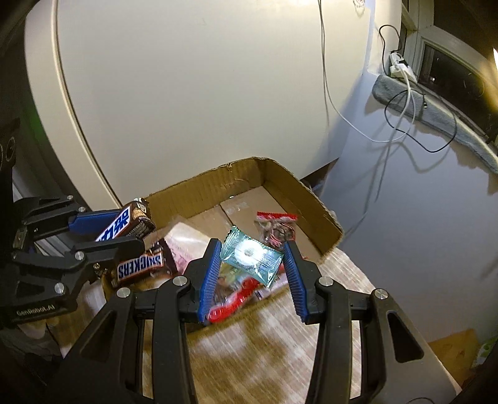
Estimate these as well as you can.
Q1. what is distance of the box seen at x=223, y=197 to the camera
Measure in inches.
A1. 11.3 inches.

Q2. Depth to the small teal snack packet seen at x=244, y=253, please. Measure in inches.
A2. 4.7 inches.

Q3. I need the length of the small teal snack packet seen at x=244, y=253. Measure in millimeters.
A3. 40 millimeters.

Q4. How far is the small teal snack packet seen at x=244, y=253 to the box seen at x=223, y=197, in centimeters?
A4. 17.5 centimeters.

